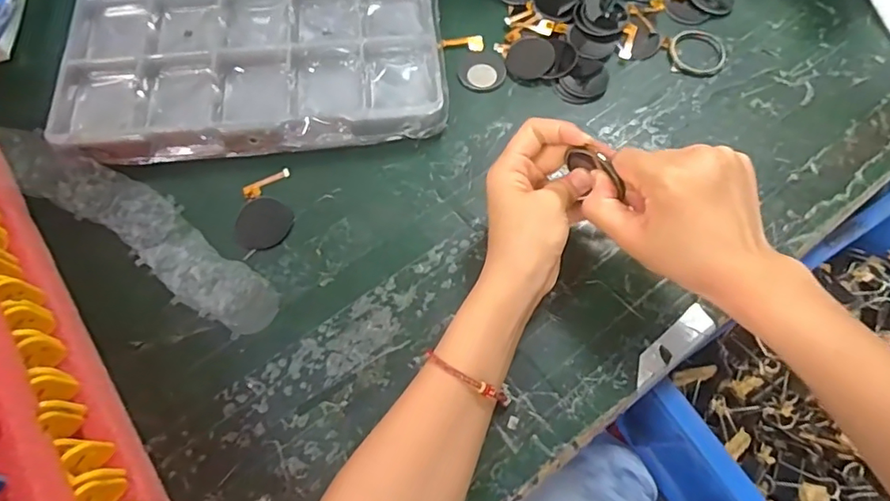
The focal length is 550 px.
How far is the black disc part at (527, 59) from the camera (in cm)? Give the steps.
Opposite edges: (504, 59), (555, 59)
True size ~ 4.4 cm
Size in pixels = 555 - 504 = 51 px
Depth = focal length * true size / size in pixels = 550 * 4.4 / 51 = 47.5 cm
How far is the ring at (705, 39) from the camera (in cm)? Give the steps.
Opposite edges: (667, 53), (727, 53)
True size ~ 5.2 cm
Size in pixels = 727 - 667 = 60 px
Depth = focal length * true size / size in pixels = 550 * 5.2 / 60 = 47.7 cm
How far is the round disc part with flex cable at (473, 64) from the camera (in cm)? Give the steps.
Opposite edges: (458, 37), (491, 91)
True size ~ 5.5 cm
Size in pixels = sqrt((491 - 458)**2 + (91 - 37)**2) = 63 px
Depth = focal length * true size / size in pixels = 550 * 5.5 / 63 = 48.0 cm
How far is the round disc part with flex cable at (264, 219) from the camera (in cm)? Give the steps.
Opposite edges: (286, 167), (242, 259)
True size ~ 7.7 cm
Size in pixels = sqrt((286 - 242)**2 + (259 - 167)**2) = 102 px
Depth = focal length * true size / size in pixels = 550 * 7.7 / 102 = 41.5 cm
